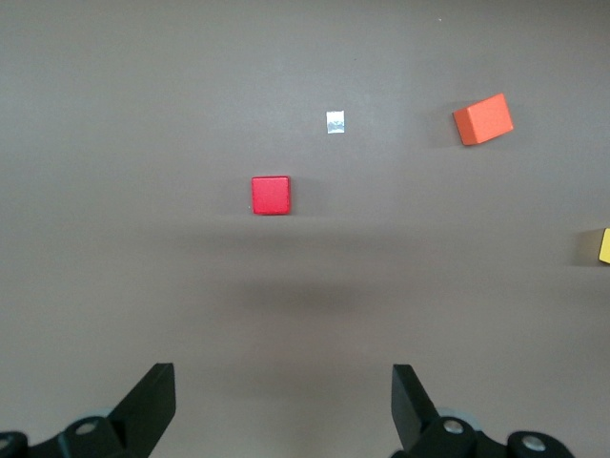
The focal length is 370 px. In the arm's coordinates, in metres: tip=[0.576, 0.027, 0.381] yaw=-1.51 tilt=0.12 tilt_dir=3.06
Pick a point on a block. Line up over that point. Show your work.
Block: pixel (486, 119)
Going straight down, the gripper lands at: (305, 220)
Offset right in the image ≈ 0.236 m
Offset up in the image ≈ 0.137 m
Image right, in the arm's axes = (cos(yaw), sin(yaw)) = (cos(-1.51), sin(-1.51)) = (0.061, -0.998)
Image up, in the arm's axes = (-sin(yaw), cos(yaw)) = (0.998, 0.061)
Move = offset right × image right + offset up × image up = 0.236 × (0.061, -0.998) + 0.137 × (0.998, 0.061) = (0.151, -0.227) m
Target = tip + move = (0.576, 0.027) + (0.151, -0.227) = (0.727, -0.200) m
Length of the move = √(0.151² + (-0.227)²) = 0.273 m
Lined up to begin with (within 0.02 m)? 0.273 ≥ 0.02, so no
